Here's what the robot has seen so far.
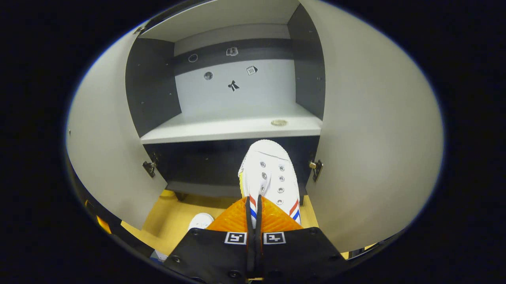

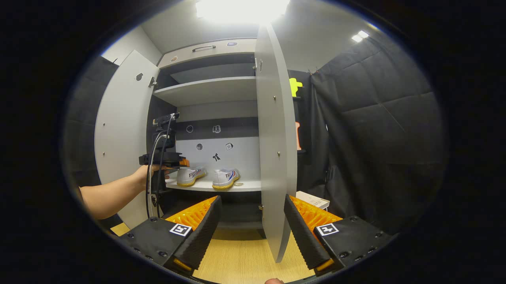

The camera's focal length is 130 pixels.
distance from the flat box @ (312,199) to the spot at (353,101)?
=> 31 in
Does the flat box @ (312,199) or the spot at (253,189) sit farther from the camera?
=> The flat box @ (312,199)
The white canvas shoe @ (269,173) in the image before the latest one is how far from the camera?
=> 6 in
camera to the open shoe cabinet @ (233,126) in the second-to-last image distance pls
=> 10 in
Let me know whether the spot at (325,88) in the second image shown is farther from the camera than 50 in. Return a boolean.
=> False
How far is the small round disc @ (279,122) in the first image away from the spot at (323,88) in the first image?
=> 5 in
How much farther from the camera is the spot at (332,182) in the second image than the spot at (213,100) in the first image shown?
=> 17 in
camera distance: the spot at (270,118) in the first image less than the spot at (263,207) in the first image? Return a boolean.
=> False
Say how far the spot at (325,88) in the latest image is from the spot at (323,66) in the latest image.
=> 11 in
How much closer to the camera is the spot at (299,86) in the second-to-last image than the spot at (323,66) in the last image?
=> 18 in
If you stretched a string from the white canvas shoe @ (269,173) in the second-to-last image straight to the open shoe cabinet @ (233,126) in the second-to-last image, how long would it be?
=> 6 in
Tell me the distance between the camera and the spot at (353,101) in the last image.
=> 24 in
